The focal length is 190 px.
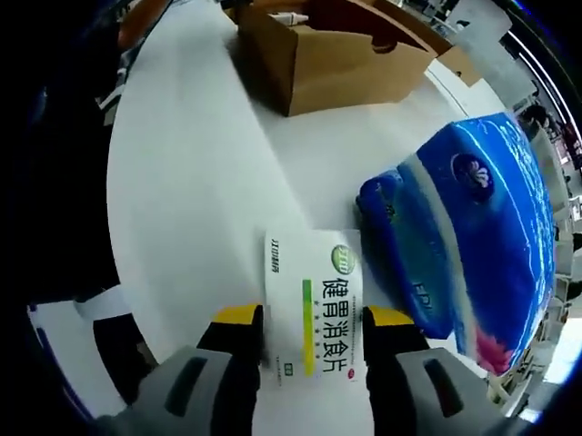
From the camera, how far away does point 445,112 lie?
0.206 m

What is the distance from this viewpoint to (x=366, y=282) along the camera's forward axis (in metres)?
0.146

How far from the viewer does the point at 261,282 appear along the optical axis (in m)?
0.139

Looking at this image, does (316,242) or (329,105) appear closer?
(316,242)

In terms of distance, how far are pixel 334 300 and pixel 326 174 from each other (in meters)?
0.101

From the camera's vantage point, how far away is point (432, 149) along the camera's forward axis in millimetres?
59

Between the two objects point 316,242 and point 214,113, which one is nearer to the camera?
point 316,242

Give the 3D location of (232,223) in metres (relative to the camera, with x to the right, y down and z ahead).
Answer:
(-0.057, 0.002, 0.145)

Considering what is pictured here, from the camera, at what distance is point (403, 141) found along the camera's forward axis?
0.178 meters

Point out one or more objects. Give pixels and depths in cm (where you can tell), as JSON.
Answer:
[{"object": "blue soft pack", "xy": [473, 227]}, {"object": "white carton", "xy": [314, 304], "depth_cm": 11.7}]

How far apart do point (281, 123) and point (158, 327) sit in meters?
0.229

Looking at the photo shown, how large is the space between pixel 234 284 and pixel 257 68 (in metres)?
0.250

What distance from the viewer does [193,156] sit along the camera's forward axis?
152 millimetres

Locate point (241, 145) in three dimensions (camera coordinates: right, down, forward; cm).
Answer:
(-5.7, -6.9, 15.8)

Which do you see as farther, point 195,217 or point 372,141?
point 372,141

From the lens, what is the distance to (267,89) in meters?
0.175

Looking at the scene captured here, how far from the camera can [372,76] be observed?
0.442ft

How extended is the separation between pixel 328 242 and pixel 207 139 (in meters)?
0.147
